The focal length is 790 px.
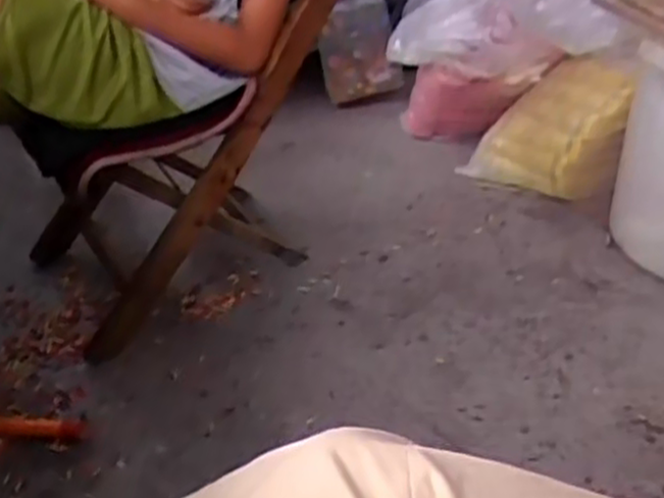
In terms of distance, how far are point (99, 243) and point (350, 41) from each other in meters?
0.652

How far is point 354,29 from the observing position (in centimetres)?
158.4

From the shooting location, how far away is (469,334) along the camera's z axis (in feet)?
4.240

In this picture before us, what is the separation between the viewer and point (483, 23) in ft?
4.634

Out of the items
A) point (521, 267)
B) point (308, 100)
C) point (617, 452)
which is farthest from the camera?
point (308, 100)

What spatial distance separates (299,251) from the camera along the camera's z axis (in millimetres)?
1387

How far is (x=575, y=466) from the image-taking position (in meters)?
1.094

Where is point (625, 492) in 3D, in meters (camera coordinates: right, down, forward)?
(0.405, 0.335, 1.078)

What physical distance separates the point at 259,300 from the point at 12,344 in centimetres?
40.0

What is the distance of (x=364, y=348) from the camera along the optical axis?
1.261m

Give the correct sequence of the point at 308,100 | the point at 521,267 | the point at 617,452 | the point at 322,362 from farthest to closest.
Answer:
1. the point at 308,100
2. the point at 521,267
3. the point at 322,362
4. the point at 617,452

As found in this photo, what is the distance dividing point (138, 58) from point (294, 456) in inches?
27.91

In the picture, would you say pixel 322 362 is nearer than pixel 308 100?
Yes

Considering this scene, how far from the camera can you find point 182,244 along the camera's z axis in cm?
128.6

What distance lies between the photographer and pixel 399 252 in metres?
1.421

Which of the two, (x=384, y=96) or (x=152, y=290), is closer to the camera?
(x=152, y=290)

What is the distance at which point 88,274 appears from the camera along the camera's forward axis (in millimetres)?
1401

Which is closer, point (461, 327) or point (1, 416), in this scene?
point (1, 416)

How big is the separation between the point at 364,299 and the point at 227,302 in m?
0.236

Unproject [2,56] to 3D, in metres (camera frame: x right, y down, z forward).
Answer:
(-0.424, -0.247, 1.021)

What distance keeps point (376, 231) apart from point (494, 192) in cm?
24.0

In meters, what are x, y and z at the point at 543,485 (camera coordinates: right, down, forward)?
(0.142, 0.159, 0.528)

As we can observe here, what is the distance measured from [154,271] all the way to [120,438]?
11.41 inches
